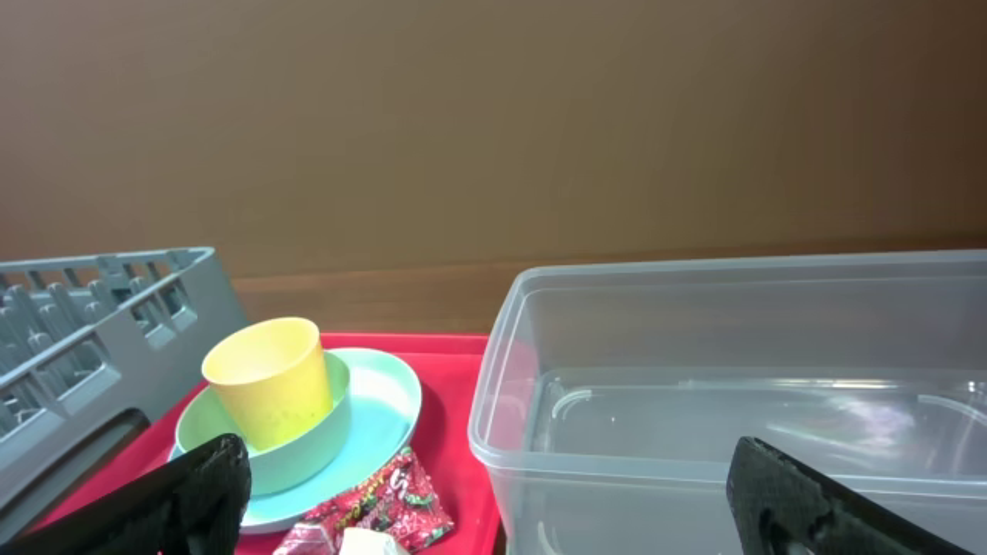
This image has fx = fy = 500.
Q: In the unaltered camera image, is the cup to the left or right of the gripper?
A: left
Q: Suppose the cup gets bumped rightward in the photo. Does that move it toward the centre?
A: yes
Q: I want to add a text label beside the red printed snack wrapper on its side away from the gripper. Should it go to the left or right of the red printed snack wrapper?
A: left
